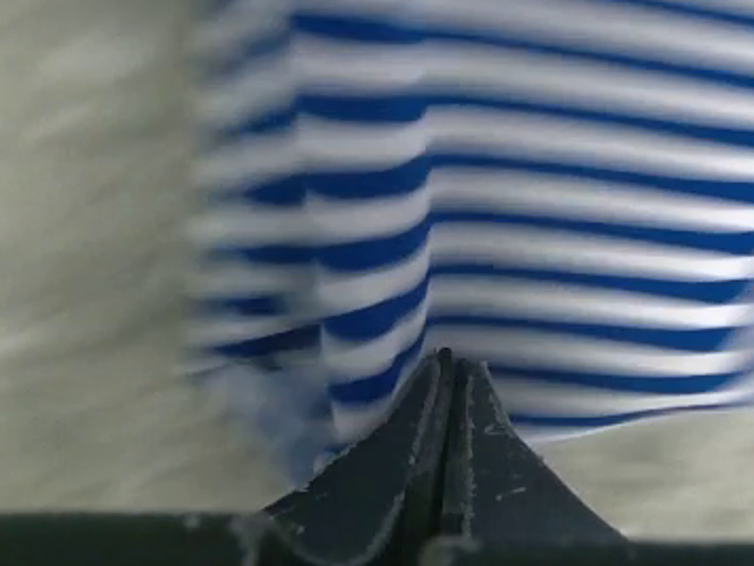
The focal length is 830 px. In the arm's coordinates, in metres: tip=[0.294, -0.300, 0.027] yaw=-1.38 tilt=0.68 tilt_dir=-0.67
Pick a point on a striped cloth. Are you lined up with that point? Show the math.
Striped cloth: at (570, 41)
Where the gripper would land, going straight down: (428, 348)
Gap right in the image ≈ 0.025 m
Gap up in the image ≈ 0.056 m
Image right, in the arm's axes = (cos(yaw), sin(yaw)) = (cos(-1.38), sin(-1.38)) = (0.190, -0.982)
Image up, in the arm's axes = (-sin(yaw), cos(yaw)) = (0.982, 0.190)
Move = gap right × image right + gap up × image up = 0.025 × (0.190, -0.982) + 0.056 × (0.982, 0.190) = (0.060, -0.014) m
Goal = tip + move = (0.294, -0.300) + (0.060, -0.014) = (0.354, -0.314) m
Distance to move = √(0.060² + (-0.014)²) = 0.062 m
Lined up (within 0.02 m)? 0.062 ≥ 0.02, so no
